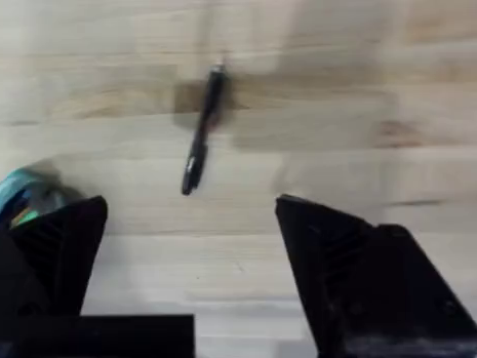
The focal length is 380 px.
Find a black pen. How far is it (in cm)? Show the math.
Pixel: (211, 103)
Endpoints: (188, 194), (222, 64)
Size in pixels = √((222 - 188)² + (194 - 64)²) = 134 px
True size ≈ 13.2 cm
Distance = focal length · true size / size in pixels = 380 · 13.2 / 134 = 37.4 cm
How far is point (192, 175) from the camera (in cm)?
38.0
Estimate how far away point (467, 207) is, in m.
0.358
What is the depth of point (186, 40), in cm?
33.9
